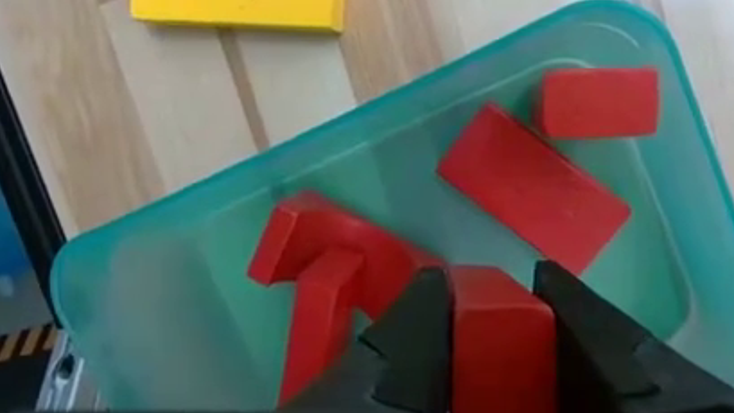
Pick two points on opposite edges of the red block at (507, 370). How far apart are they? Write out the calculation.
Actual size ≈ 1.4 cm
Opposite edges: (453, 372), (556, 370)
Apparent size = √((556 - 453)² + (372 - 370)²) = 103 px
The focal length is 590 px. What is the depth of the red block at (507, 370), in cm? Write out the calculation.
Depth = focal length · actual size / apparent size = 590 · 1.4 / 103 = 8.0 cm
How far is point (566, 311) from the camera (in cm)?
8.4
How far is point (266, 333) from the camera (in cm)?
23.2
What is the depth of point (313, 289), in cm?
18.3
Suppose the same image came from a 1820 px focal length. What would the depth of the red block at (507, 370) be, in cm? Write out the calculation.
Depth = focal length · actual size / apparent size = 1820 · 1.4 / 103 = 24.7 cm
